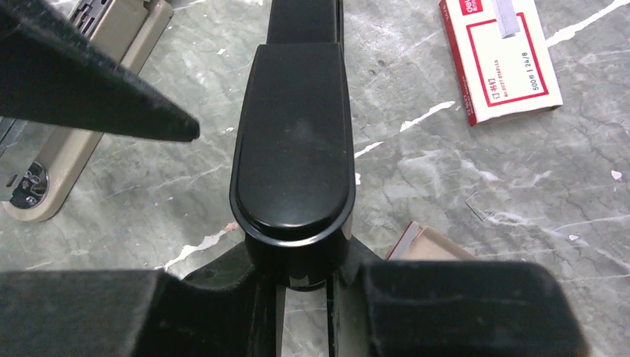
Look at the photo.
Say the depth of the stapler at column 293, row 141. Answer in inches. A rough figure will do. Answer in JSON. Answer: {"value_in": 3}
Distance from point column 384, row 27 to the stapler at column 293, row 141? Answer in inches. A rough figure will do. Answer in JSON. Answer: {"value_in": 5}
Assess if point column 345, row 225 is at a larger distance from the camera than point column 238, row 83. Answer in JSON. Answer: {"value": false}
Guess how far point column 66, row 106 is from the lens. Answer in inches. A rough figure will do. Answer in JSON. Answer: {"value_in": 4}
Depth to point column 258, row 194, please. Answer in inches. A rough figure will do. Answer in JSON. Answer: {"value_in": 3}
